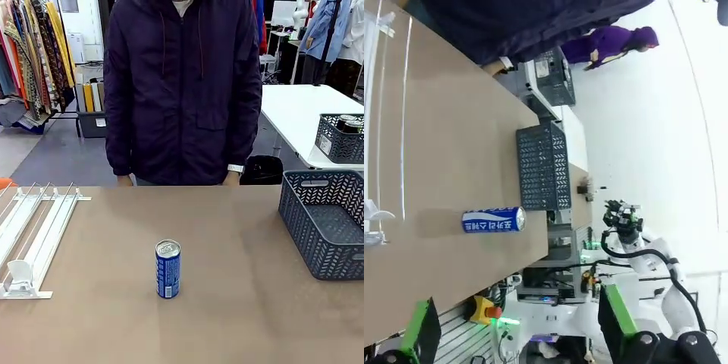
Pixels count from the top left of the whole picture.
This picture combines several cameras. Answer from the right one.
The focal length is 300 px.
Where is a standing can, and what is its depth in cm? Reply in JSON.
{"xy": [493, 221], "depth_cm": 63.2}
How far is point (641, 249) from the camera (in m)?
1.067
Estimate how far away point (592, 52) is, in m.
2.378
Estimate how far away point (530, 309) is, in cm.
105.2
